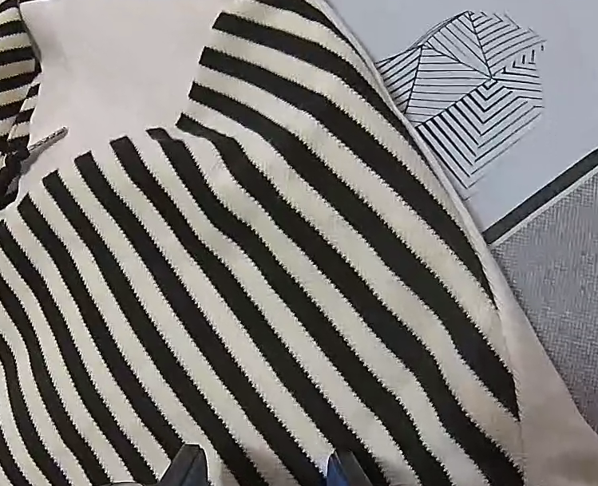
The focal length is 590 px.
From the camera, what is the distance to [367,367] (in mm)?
174

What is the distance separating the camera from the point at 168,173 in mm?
222

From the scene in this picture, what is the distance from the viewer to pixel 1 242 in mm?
243

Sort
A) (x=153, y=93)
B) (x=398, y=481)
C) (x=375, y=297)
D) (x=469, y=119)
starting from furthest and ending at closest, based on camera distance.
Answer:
(x=153, y=93) → (x=469, y=119) → (x=375, y=297) → (x=398, y=481)

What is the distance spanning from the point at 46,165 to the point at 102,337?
0.335 feet

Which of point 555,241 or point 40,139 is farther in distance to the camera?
point 40,139

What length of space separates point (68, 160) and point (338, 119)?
13.6cm

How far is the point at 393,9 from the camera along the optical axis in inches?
9.22

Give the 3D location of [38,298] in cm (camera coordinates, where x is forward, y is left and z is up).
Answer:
(22.9, 10.7, -2.1)

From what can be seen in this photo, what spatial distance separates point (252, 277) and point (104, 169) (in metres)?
0.084

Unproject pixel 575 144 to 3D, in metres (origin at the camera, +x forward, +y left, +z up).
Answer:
(0.187, -0.094, 0.036)

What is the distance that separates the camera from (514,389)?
15.3 cm

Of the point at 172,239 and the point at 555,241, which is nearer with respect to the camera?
the point at 555,241

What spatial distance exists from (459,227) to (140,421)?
0.408 ft

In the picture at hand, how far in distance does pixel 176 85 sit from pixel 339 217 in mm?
102

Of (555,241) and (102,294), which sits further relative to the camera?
(102,294)

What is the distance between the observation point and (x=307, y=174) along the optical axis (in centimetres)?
19.7

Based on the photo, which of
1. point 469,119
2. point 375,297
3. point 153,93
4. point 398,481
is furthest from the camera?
point 153,93

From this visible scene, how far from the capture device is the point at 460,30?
0.219m

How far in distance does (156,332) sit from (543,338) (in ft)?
0.427

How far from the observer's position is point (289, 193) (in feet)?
0.651

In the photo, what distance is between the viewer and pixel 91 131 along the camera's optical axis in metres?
0.262

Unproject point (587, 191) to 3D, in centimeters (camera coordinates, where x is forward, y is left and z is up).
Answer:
(18.0, -9.4, 1.9)
